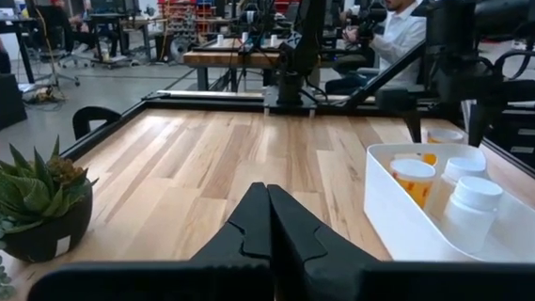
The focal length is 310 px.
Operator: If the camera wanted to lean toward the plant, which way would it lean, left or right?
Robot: left
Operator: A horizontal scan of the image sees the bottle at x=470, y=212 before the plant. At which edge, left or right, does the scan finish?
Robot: left
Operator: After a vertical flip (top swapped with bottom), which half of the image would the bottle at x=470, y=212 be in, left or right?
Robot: right
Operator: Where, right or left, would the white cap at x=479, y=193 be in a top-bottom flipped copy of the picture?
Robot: right
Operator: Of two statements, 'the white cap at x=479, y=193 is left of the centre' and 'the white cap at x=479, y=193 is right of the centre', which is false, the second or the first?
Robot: the first
